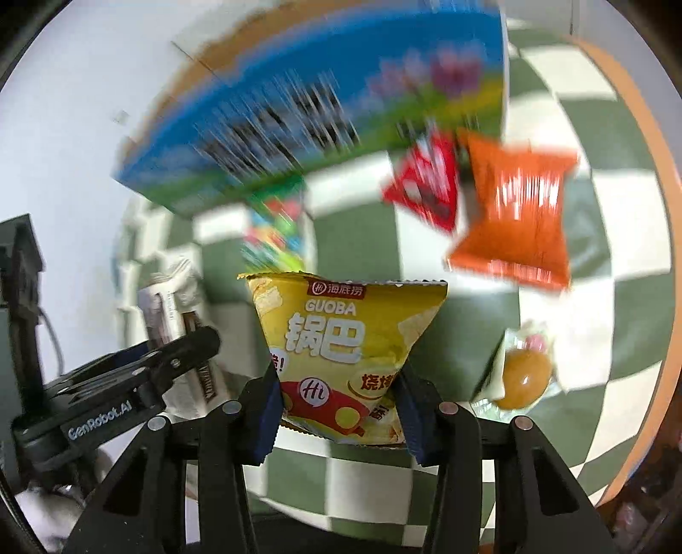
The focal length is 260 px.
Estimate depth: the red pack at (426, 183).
~17.4 centimeters

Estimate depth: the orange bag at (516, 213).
~14.0 centimeters

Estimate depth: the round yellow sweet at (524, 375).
~13.7 centimeters

